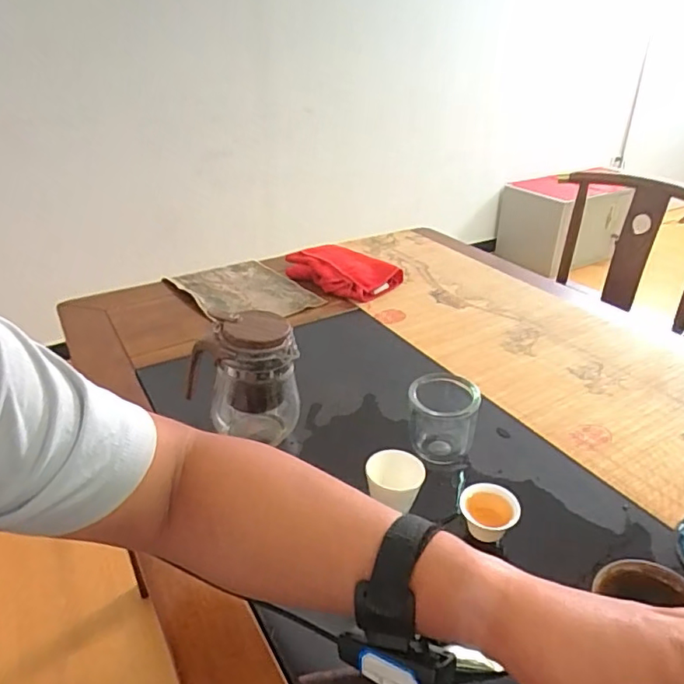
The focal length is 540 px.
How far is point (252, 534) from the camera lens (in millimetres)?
340

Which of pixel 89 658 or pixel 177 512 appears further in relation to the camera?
pixel 89 658

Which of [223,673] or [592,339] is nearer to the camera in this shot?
[223,673]

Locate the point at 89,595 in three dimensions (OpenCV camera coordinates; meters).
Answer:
(-0.575, 0.579, 1.233)

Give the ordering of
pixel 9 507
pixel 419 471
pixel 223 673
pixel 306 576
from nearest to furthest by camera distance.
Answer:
pixel 9 507
pixel 306 576
pixel 223 673
pixel 419 471

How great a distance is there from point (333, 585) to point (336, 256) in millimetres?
737

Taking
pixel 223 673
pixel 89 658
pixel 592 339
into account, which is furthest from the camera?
pixel 89 658

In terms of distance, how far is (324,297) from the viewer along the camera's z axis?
91.6 cm

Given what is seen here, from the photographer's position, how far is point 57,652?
112.0 centimetres

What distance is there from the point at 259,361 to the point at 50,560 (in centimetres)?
105.6

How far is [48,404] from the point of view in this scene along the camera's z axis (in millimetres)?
292

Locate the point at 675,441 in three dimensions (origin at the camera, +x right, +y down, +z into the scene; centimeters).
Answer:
(36.7, 10.9, 59.5)

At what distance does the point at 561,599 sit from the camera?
28.9 centimetres

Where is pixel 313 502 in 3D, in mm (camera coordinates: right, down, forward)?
(-18, 102, 344)

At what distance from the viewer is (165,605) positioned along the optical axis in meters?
0.43

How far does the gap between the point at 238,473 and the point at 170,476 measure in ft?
0.14

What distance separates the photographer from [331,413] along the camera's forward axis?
67.1 centimetres

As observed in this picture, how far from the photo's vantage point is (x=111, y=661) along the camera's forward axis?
3.607ft

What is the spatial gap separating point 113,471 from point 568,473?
444 millimetres

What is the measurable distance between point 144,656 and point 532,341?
3.238 feet

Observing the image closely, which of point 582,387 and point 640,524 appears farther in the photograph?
point 582,387

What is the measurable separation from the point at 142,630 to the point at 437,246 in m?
1.02

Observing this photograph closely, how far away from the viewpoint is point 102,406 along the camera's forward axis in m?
0.33
